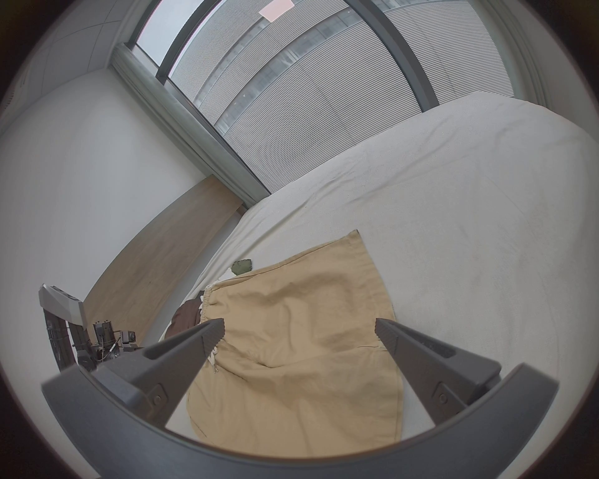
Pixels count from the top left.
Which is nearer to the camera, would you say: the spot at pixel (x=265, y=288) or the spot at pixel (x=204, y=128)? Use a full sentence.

Of the spot at pixel (x=265, y=288) and the spot at pixel (x=204, y=128), nearest the camera position is the spot at pixel (x=265, y=288).

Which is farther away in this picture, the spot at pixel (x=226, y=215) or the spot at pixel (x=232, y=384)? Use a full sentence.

Between the spot at pixel (x=226, y=215) and the spot at pixel (x=232, y=384), the more distant from the lens is the spot at pixel (x=226, y=215).

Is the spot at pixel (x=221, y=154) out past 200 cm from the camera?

Nope.

